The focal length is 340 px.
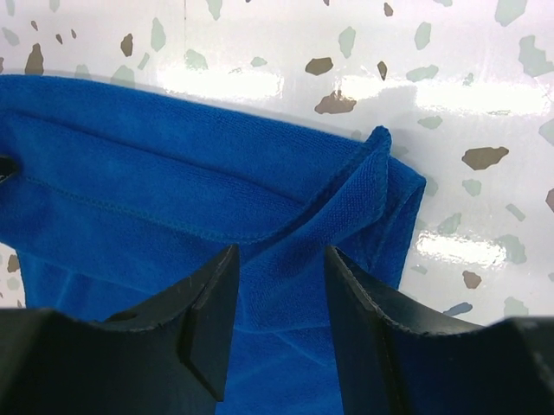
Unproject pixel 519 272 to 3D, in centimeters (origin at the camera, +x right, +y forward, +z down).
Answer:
(12.2, 17.4, 3.1)

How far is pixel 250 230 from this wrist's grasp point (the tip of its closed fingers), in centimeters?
4.5

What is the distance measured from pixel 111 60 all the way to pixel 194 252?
12.8 cm

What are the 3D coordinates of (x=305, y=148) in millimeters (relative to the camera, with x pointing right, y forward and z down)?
(11, 177, -33)

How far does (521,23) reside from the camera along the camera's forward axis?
0.146 meters

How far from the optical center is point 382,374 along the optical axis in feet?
0.207

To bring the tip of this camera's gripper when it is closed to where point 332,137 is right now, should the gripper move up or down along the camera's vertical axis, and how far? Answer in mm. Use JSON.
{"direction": "up", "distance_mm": 56}

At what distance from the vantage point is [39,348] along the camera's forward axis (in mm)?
33

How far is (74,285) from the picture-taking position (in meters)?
0.256

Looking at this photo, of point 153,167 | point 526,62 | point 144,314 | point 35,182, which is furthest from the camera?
point 35,182

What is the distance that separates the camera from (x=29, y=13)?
0.692ft

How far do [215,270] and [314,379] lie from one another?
15.1 centimetres

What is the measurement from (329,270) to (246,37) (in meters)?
0.130

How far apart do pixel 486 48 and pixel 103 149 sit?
0.212 m

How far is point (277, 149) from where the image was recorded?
0.181m

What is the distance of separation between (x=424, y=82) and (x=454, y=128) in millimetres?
26

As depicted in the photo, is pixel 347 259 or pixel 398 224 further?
pixel 398 224

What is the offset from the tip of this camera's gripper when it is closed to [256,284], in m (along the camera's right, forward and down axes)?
(-0.014, 0.038, 0.021)

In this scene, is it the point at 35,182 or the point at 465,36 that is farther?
the point at 35,182

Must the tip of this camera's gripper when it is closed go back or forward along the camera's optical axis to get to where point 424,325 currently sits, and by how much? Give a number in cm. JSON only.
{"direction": "back", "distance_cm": 8.4}

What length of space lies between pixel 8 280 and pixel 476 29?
376 mm

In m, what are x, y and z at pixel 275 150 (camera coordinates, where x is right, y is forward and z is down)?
(-0.004, 0.181, -0.033)

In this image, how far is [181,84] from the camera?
0.644ft

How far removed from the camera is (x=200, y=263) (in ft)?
0.676

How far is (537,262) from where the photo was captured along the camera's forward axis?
170mm

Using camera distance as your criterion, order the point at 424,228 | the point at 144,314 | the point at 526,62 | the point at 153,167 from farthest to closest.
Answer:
1. the point at 153,167
2. the point at 424,228
3. the point at 526,62
4. the point at 144,314

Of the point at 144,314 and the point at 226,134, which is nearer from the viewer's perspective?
the point at 144,314
